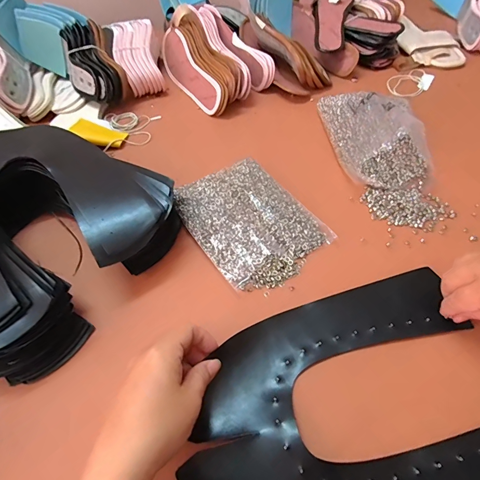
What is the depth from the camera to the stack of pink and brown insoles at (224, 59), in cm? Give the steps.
Opposite edges: (176, 7), (267, 88)
True size across the line of sight ≈ 22.4 cm
Apparent size = √((267 − 176)² + (88 − 7)²) = 122 px
Focal length ≈ 330 px
Depth = focal length × true size / apparent size = 330 × 22.4 / 122 = 60.6 cm
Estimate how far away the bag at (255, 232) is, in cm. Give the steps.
Opposite edges: (206, 176), (296, 274)
True size across the line of sight ≈ 16.2 cm
Apparent size = √((296 − 206)² + (274 − 176)²) = 133 px
Depth = focal length × true size / apparent size = 330 × 16.2 / 133 = 40.2 cm
